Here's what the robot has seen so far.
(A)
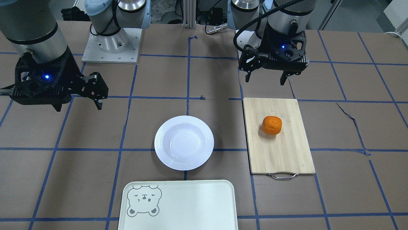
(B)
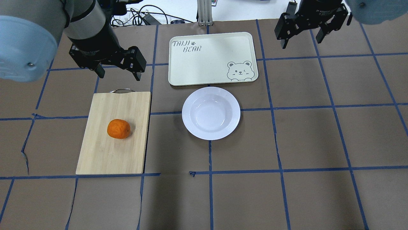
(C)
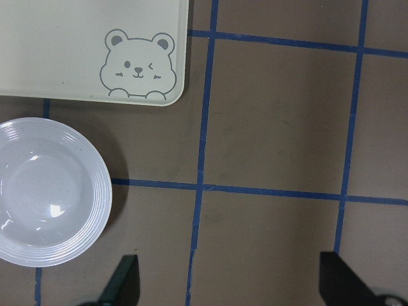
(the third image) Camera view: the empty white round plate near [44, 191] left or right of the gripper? left
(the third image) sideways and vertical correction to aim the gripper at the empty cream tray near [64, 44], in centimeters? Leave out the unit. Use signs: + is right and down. -22.5, -18.9
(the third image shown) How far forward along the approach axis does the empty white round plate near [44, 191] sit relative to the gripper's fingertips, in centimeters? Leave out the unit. 29.7
